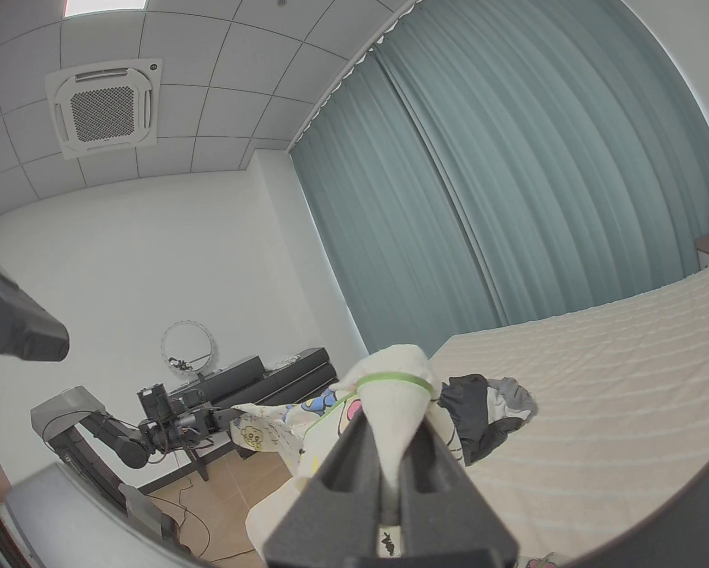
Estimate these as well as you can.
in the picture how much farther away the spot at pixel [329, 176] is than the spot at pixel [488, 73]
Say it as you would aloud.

four feet

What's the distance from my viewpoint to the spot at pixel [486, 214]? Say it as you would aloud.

five feet

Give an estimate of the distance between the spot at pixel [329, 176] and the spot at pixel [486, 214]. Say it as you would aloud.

five feet

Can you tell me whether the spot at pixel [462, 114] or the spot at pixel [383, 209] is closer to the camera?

the spot at pixel [462, 114]

